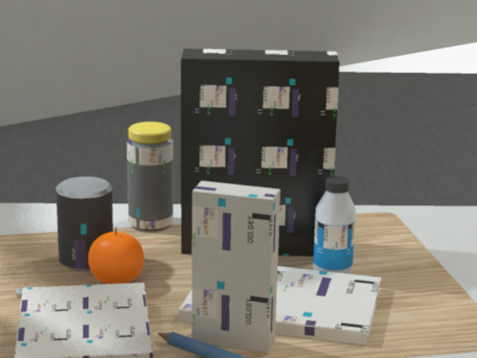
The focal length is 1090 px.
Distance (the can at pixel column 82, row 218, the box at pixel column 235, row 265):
0.28 metres
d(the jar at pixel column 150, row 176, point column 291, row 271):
0.26 metres
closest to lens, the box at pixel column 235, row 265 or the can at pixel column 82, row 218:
the box
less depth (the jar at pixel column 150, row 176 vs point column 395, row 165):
the jar at pixel column 150, row 176
